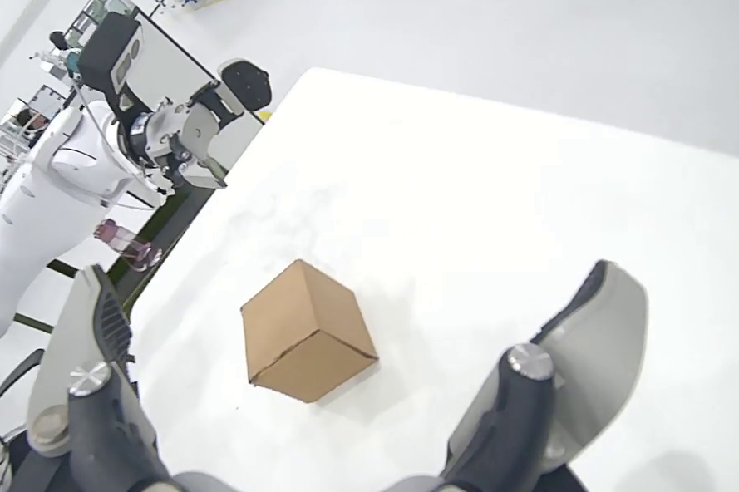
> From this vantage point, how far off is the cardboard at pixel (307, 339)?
Approximately 30.5 centimeters.
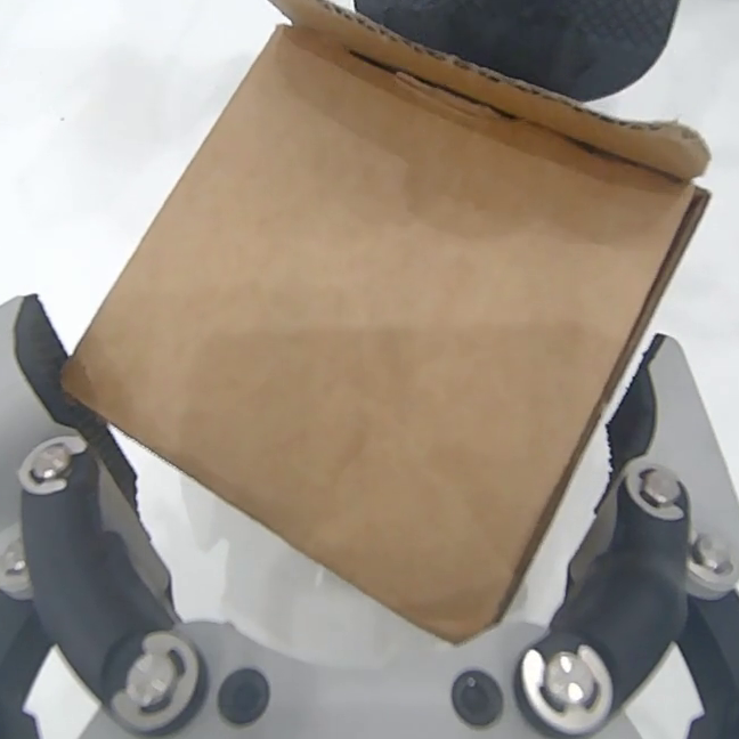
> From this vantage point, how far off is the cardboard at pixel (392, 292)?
Approximately 8.8 centimeters.
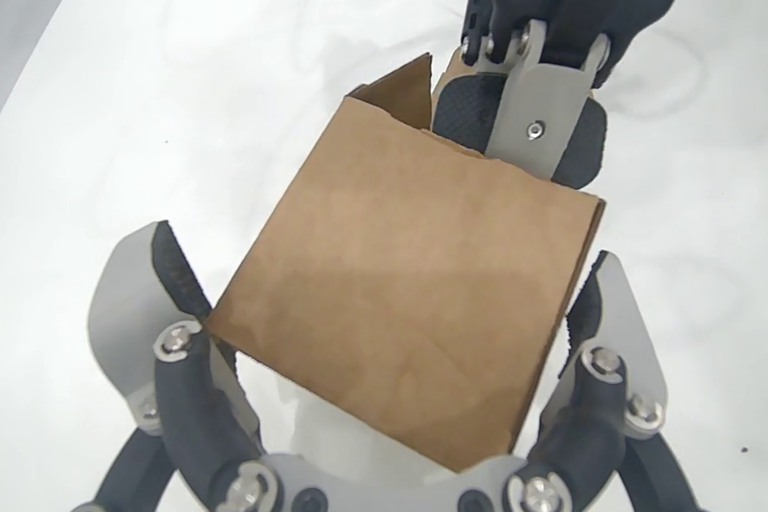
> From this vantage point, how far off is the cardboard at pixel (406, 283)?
Approximately 9.4 centimeters.
